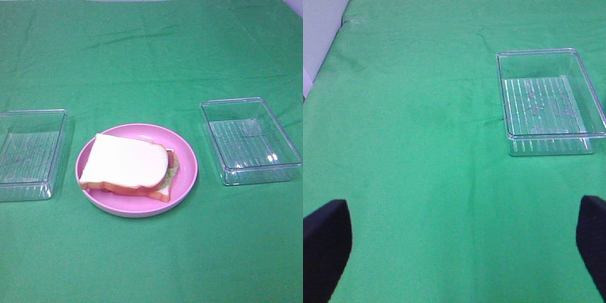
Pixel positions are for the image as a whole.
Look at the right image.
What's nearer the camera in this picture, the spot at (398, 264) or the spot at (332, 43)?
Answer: the spot at (398, 264)
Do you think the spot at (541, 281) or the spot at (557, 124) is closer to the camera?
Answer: the spot at (541, 281)
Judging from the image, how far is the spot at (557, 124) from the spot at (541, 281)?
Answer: 233 mm
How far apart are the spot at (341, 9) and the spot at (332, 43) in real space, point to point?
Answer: 117 mm
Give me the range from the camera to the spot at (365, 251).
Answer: 369 mm
